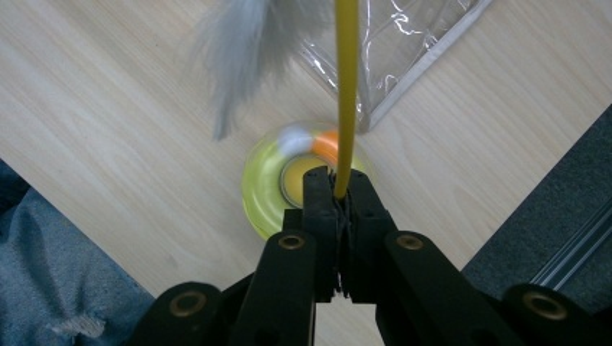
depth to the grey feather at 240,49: 10.7 inches
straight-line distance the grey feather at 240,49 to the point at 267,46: 0.9 inches
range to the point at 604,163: 39.0 inches
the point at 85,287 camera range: 11.1 inches
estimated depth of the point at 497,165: 11.4 inches
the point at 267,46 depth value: 10.7 inches
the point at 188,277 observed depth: 10.6 inches
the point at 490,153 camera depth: 11.4 inches
